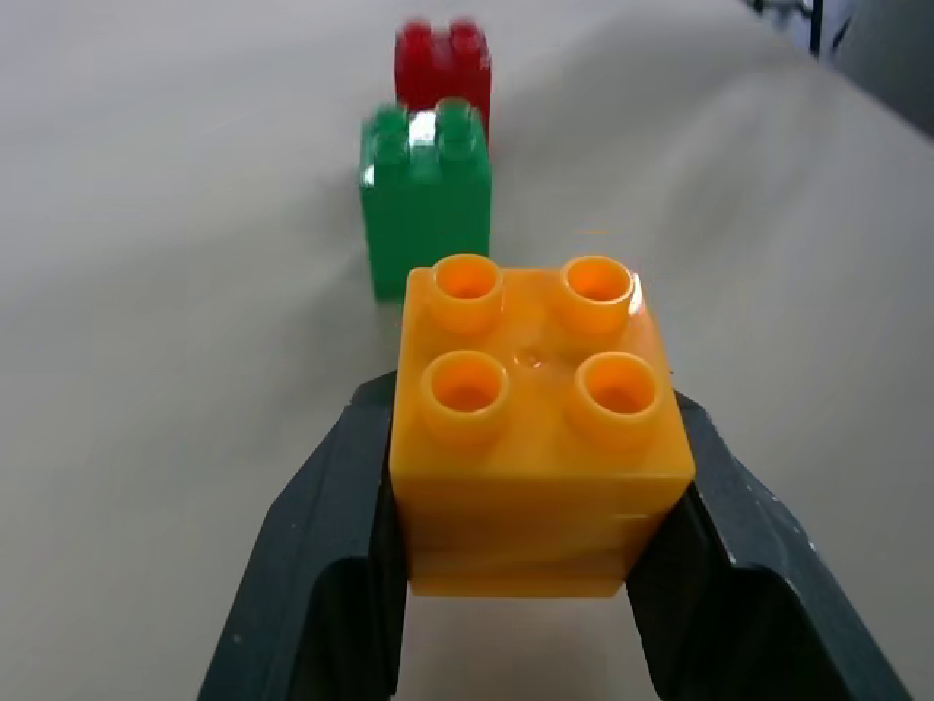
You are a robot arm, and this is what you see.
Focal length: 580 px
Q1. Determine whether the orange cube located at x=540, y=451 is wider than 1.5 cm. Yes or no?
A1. Yes

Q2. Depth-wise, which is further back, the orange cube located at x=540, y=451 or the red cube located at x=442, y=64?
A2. The red cube

